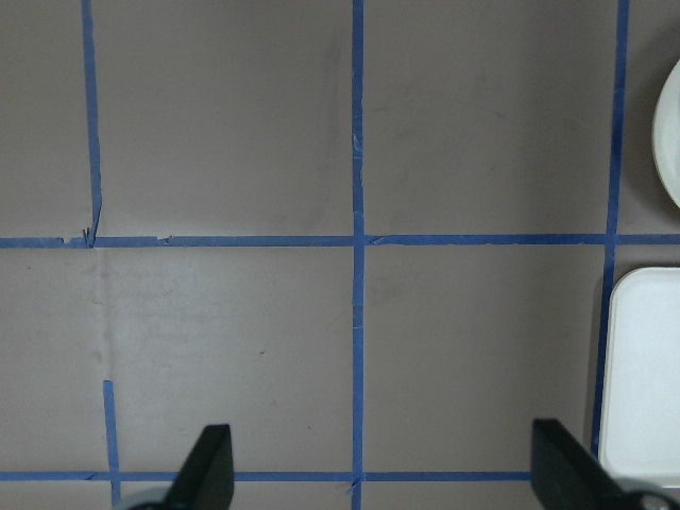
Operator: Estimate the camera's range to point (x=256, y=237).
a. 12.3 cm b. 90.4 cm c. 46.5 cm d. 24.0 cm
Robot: c
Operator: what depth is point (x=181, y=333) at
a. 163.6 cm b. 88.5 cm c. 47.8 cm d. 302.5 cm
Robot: c
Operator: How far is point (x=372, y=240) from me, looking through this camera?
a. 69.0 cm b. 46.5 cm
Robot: b
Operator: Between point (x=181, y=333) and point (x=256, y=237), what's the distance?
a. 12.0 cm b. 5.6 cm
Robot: a
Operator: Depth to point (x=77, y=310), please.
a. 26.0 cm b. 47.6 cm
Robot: b
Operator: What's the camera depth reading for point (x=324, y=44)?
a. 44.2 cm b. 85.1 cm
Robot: a
